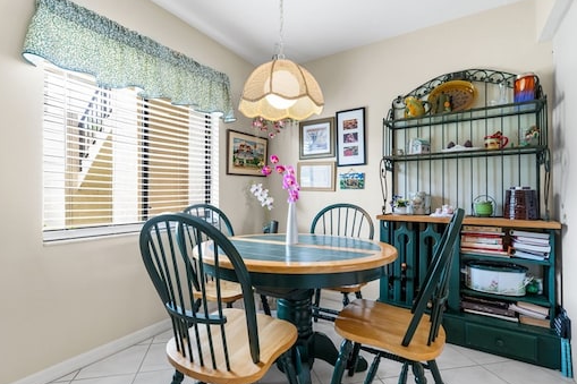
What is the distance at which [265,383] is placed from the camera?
1.73 meters

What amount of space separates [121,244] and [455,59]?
304 centimetres

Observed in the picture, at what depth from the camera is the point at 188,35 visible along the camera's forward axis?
8.68 feet

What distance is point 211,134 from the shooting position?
3008 millimetres

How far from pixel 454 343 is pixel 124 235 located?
2508 millimetres

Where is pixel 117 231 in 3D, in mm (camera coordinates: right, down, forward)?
(-1232, 286, 2140)

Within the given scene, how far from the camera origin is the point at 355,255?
1.54 meters

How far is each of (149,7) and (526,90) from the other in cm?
283

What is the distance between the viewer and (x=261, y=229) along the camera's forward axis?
3.57 m

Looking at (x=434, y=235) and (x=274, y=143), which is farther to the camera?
(x=274, y=143)

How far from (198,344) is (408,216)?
1.88 m

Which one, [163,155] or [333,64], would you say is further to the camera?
[333,64]

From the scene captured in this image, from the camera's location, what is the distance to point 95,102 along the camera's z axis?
205 centimetres

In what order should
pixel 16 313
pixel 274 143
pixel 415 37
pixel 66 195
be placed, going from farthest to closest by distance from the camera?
pixel 274 143
pixel 415 37
pixel 66 195
pixel 16 313

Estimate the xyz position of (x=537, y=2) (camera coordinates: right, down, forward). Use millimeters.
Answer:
(1807, -1374, 2281)

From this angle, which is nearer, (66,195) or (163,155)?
(66,195)

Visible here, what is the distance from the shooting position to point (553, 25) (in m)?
2.09

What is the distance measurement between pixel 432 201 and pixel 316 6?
187 cm

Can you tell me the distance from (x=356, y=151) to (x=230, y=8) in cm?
168

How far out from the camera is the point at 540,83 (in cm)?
230

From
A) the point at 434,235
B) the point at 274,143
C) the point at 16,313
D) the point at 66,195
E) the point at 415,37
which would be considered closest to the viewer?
the point at 16,313

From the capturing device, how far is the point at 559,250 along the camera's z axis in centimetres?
211

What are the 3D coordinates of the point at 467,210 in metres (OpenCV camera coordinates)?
(1.47, 0.15, 2.54)
